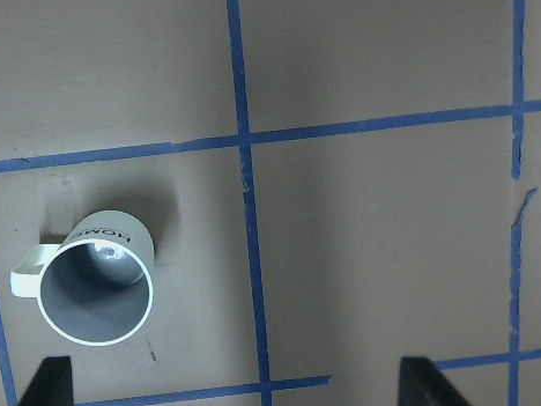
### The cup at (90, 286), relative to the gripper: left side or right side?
Left.

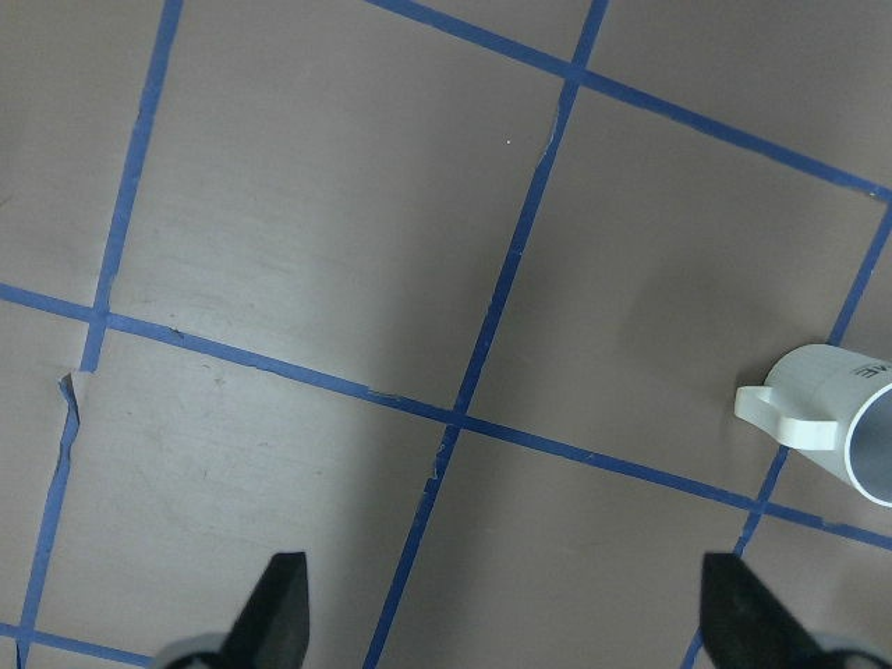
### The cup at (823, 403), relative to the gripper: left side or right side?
Right.

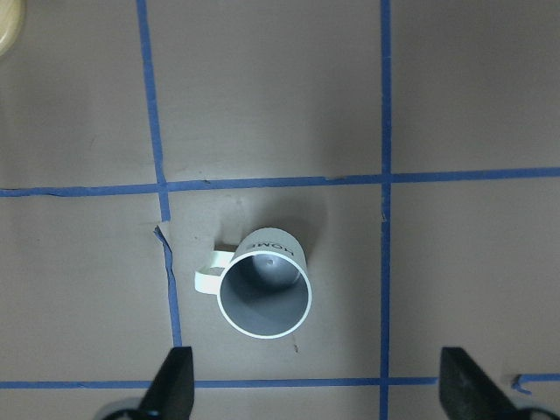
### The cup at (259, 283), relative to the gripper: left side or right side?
Left.

